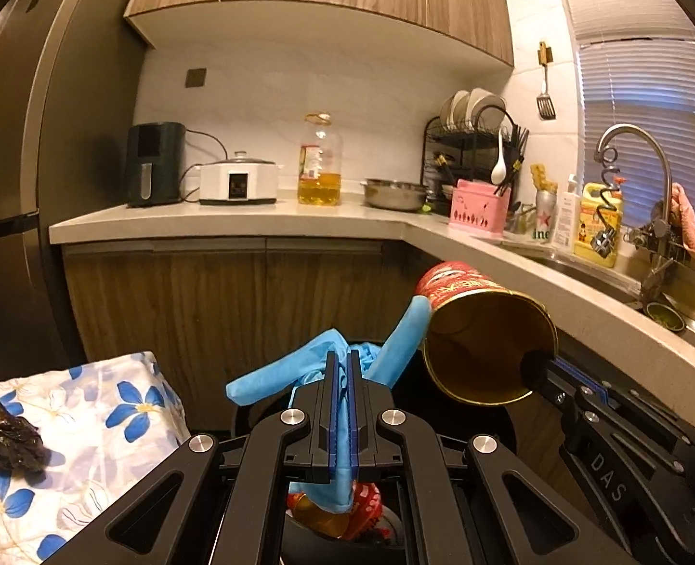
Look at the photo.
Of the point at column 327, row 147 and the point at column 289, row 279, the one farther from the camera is the point at column 327, row 147.
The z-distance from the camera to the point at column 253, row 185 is 831 millimeters.
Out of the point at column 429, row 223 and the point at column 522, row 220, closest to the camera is the point at column 429, row 223.
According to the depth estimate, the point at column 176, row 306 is 653 millimeters from the camera.
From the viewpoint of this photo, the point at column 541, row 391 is 115 millimeters away.
